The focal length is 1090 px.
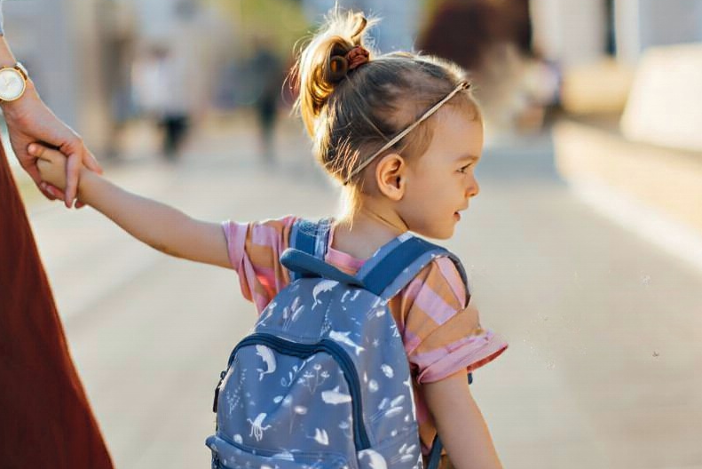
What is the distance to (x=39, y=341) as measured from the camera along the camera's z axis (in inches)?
82.9

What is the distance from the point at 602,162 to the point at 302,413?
8585mm

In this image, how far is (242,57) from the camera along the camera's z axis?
6078 cm

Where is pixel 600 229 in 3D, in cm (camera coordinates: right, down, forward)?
(184, -4, 804)

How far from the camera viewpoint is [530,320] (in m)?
4.64

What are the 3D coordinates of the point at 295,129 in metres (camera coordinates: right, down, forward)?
(-0.95, -1.80, 18.66)

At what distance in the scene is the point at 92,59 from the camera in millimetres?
18778

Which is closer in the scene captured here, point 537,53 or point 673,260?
point 673,260

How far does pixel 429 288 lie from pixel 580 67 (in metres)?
27.0

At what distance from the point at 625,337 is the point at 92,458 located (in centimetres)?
297

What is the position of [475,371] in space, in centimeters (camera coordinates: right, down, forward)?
(49, 54, 432)

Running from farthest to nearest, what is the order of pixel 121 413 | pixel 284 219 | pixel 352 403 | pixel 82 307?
pixel 82 307, pixel 121 413, pixel 284 219, pixel 352 403

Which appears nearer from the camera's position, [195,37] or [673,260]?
[673,260]

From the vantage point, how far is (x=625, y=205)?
28.2ft

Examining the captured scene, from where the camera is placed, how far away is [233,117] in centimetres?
4861

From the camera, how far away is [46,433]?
2091 millimetres

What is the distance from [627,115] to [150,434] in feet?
30.9

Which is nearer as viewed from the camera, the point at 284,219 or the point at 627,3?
the point at 284,219

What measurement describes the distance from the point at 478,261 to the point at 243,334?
217 cm

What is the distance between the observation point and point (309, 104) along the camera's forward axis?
1.98 meters

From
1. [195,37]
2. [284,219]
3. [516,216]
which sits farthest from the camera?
[195,37]

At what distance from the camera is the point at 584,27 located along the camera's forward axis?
29.6 meters

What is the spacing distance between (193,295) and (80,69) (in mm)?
12807
